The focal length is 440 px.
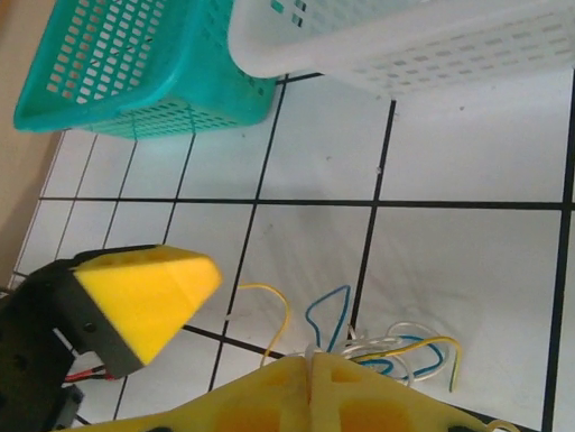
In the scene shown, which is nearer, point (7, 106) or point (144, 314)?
point (144, 314)

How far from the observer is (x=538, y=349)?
0.188m

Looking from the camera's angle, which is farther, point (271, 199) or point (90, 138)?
point (90, 138)

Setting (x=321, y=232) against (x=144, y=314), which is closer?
(x=144, y=314)

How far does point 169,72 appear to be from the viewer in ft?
0.811

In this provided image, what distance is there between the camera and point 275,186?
320 millimetres

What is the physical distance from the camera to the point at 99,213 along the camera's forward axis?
0.476 m

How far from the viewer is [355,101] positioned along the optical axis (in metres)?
0.296

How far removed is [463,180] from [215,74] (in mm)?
162

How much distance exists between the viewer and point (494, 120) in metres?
0.231

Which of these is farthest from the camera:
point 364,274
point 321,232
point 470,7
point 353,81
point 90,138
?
point 90,138

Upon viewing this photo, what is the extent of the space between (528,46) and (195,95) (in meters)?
0.186

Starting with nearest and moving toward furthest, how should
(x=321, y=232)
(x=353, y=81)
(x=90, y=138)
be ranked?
(x=353, y=81), (x=321, y=232), (x=90, y=138)

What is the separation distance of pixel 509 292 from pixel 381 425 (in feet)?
0.517

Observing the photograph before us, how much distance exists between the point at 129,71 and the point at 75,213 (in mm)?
173

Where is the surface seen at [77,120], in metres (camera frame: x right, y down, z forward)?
(-0.150, -0.068, 0.320)

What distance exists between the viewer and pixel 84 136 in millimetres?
561

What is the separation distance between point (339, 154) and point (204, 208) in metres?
0.129

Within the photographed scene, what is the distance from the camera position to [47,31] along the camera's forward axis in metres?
0.424

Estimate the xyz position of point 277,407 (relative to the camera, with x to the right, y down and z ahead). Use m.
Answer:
(-0.002, 0.030, 0.070)

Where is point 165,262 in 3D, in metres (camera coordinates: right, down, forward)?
(-0.055, 0.021, 0.199)

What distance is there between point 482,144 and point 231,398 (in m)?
0.206

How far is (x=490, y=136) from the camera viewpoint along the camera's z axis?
0.755 feet
